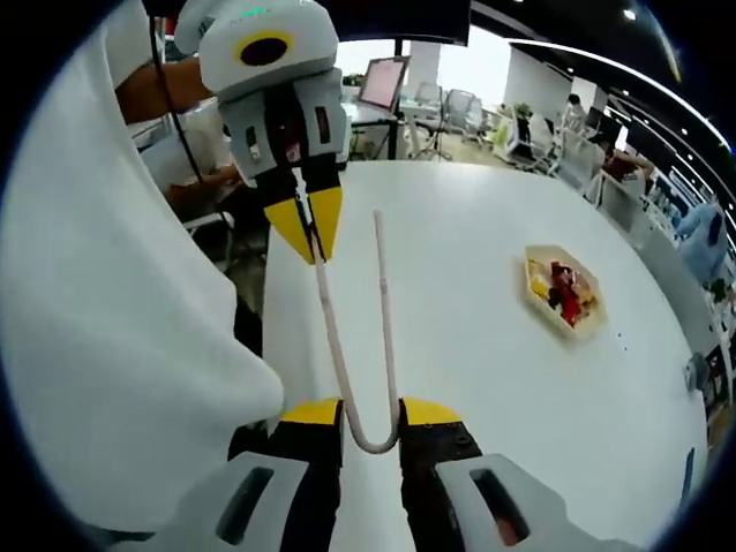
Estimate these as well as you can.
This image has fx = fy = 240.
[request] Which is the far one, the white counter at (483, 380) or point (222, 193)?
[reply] point (222, 193)
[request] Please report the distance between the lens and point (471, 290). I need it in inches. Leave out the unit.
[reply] 13
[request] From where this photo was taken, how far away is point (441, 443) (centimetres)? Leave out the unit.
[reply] 6
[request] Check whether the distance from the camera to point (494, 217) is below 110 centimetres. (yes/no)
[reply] Yes.
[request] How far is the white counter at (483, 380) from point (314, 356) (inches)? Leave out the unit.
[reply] 8
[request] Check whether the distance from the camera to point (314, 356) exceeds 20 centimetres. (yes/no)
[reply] Yes.
